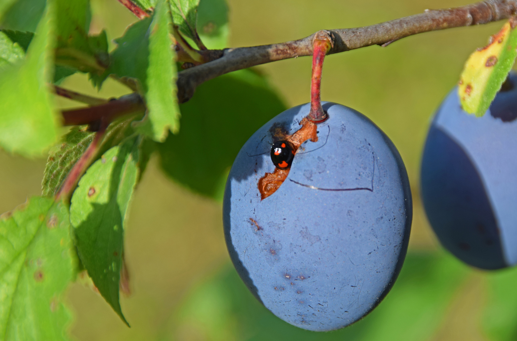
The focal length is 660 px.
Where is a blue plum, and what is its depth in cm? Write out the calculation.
Pixel: (320, 220)
Edge pixels: (306, 328), (334, 104)
Apparent size = √((334 - 306)² + (328 - 104)²) = 226 px
True size ≈ 3.7 cm
Depth = focal length × true size / apparent size = 660 × 3.7 / 226 = 10.8 cm
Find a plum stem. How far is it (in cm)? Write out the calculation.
Pixel: (317, 67)
Edge pixels: (314, 122), (322, 30)
Apparent size = √((322 - 314)² + (122 - 30)²) = 92 px
True size ≈ 1.5 cm
Depth = focal length × true size / apparent size = 660 × 1.5 / 92 = 10.8 cm
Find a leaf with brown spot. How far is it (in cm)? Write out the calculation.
Pixel: (106, 216)
Edge pixels: (106, 300), (113, 146)
Apparent size = √((113 - 106)² + (300 - 146)²) = 154 px
True size ≈ 2.6 cm
Depth = focal length × true size / apparent size = 660 × 2.6 / 154 = 11.1 cm
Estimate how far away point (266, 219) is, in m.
0.107
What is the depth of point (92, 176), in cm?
11.3
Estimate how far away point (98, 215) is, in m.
0.111
